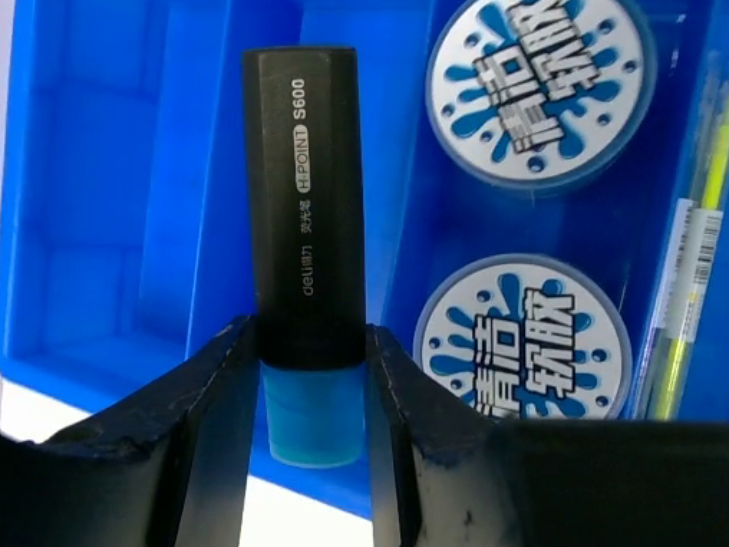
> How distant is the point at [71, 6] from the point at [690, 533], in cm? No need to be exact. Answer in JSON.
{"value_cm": 29}
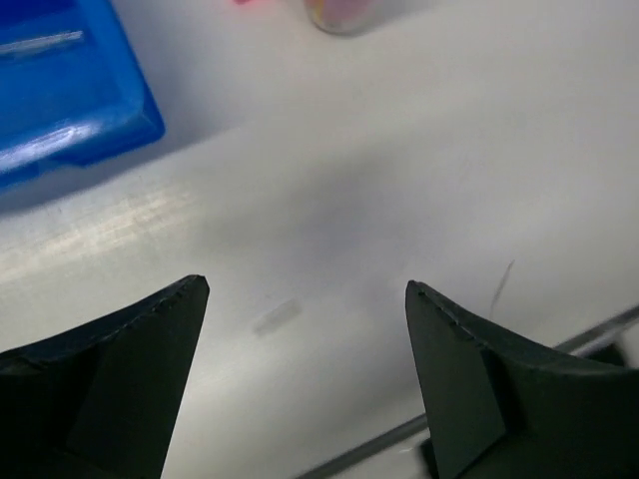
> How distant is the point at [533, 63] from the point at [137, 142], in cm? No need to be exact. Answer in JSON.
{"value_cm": 29}
